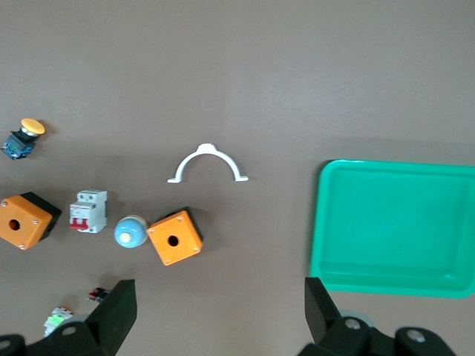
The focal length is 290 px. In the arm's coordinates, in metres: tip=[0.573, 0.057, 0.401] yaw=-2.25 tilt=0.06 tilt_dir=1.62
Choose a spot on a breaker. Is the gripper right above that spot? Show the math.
Breaker: pixel (87, 214)
Spot straight below the gripper: (241, 177)
Error right in the image ≈ -0.277 m
Error up in the image ≈ -0.057 m
Image right, in the arm's axes = (cos(yaw), sin(yaw)) = (cos(-2.25), sin(-2.25)) = (-0.628, -0.778)
Image up, in the arm's axes = (-sin(yaw), cos(yaw)) = (0.778, -0.628)
Move = error right · image right + error up · image up = -0.277 · (-0.628, -0.778) + (-0.057) · (0.778, -0.628) = (0.130, 0.251) m
New position = tip + move = (0.573, 0.057) + (0.130, 0.251) = (0.703, 0.308) m
Length of the move = √(0.130² + 0.251²) = 0.283 m
Lined up (within 0.02 m)? 0.283 ≥ 0.02, so no
